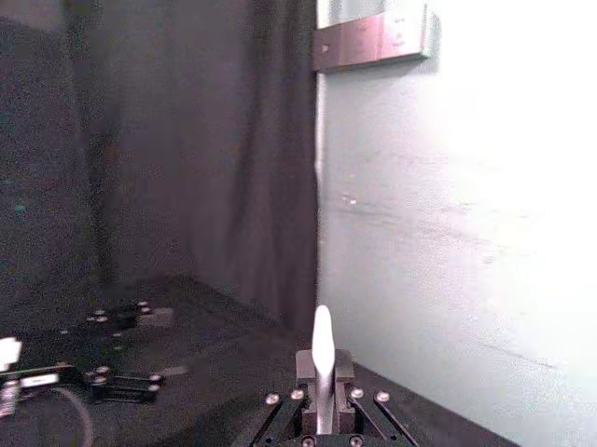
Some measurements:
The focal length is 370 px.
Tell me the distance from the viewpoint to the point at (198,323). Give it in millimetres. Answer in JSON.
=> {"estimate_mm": 620}
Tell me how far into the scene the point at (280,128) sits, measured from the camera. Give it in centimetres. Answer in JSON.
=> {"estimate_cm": 84.1}
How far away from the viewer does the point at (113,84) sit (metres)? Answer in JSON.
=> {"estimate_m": 0.671}
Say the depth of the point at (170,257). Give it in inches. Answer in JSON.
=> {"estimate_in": 32.4}
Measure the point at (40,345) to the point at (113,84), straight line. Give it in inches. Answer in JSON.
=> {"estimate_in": 20.7}
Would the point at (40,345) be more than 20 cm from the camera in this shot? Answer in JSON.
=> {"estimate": true}
